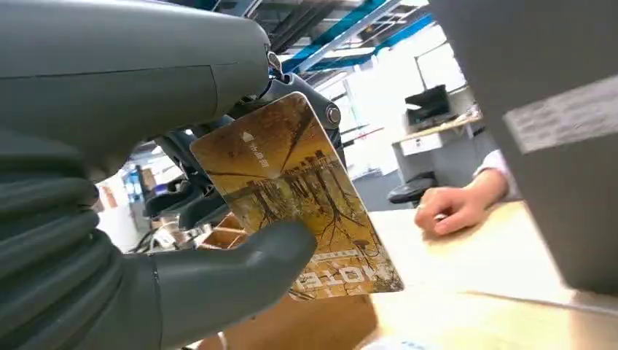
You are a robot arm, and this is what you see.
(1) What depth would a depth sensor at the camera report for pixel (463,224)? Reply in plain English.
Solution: Along the camera's viewing axis, pixel (463,224) is 422 millimeters out.
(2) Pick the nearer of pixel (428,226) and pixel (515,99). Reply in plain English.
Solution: Pixel (428,226) and pixel (515,99) differ in depth, and the closer of them is pixel (515,99).
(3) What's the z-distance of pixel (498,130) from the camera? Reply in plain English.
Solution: Pixel (498,130) is at a depth of 187 millimeters.
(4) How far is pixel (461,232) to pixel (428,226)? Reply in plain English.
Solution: Pixel (428,226) lies at a distance from pixel (461,232) of about 44 millimeters.
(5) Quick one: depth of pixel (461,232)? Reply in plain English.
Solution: The camera sees pixel (461,232) at a depth of 420 millimeters.
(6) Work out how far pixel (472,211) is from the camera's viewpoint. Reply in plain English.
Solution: The distance between the lens and pixel (472,211) is 427 millimeters.
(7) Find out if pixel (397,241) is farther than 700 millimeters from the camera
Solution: no
